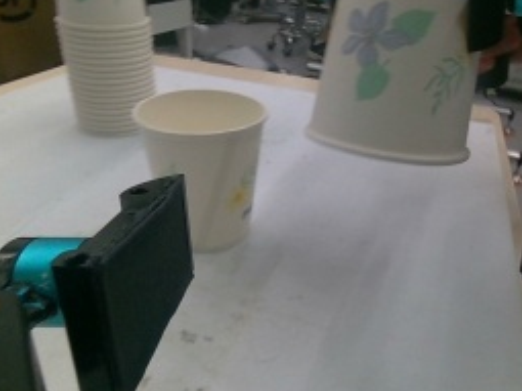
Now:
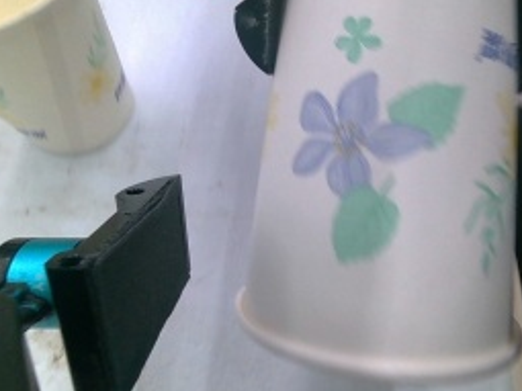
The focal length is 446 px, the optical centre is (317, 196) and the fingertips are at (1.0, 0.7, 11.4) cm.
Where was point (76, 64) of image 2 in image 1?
[234, 177]
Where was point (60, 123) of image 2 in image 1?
[202, 212]
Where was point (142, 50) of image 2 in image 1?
[266, 204]
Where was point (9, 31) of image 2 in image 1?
[212, 137]
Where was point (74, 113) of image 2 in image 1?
[214, 211]
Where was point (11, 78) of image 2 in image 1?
[192, 171]
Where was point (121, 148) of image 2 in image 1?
[230, 255]
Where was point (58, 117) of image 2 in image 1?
[204, 207]
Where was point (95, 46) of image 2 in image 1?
[248, 173]
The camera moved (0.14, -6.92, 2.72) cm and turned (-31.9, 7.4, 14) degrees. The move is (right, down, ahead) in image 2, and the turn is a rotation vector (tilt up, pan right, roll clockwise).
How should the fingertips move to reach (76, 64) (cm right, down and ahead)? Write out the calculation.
In image 1: (234, 177)
Lens distortion: small
With the camera's turn undone = (234, 177) rotated by (31.9, -7.4, -14) degrees = (111, -75)
Disparity in y = -75 − 64 = -139 px
Pixels from centre = -75 − 196 = -271 px
Depth = (focal length × move down − pixels from centre × move ahead) ÷ disparity = (446 × (-6.92) − (-271) × 2.72) ÷ (-139) = (-3086.32 − (-737.12)) ÷ (-139) = -2349.2 ÷ (-139) = 16.9 cm
Right of the camera = (x − centre x) × depth ÷ focal length = (76 − 317) × 16.9 ÷ 446 = -9.1 cm
Down from the camera = (y − centre y) × depth ÷ focal length = (64 − 196) × 16.9 ÷ 446 = -5.0 cm
From the fingertips = (right, down, depth) − fingertips = (-9.1, -5.0, 16.9) − (1.0, 0.7, 11.4) = (-10.1, -5.7, 5.5) cm
Between the fingers? no
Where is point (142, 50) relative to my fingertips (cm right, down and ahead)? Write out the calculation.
In image 1: (266, 204)
Lens distortion: small
With the camera's turn undone = (266, 204) rotated by (31.9, -7.4, -14) degrees = (162, -47)
Disparity in y = -47 − 50 = -97 px
Pixels from centre = -47 − 196 = -243 px
Depth = (focal length × move down − pixels from centre × move ahead) ÷ disparity = (446 × (-6.92) − (-243) × 2.72) ÷ (-97) = (-3086.32 − (-660.96)) ÷ (-97) = -2425.36 ÷ (-97) = 25.0 cm
Right of the camera = (x − centre x) × depth ÷ focal length = (142 − 317) × 25.0 ÷ 446 = -9.8 cm
Down from the camera = (y − centre y) × depth ÷ focal length = (50 − 196) × 25.0 ÷ 446 = -8.2 cm
From the fingertips = (right, down, depth) − fingertips = (-9.8, -8.2, 25.0) − (1.0, 0.7, 11.4) = (-10.8, -8.9, 13.6) cm
Between the fingers? no
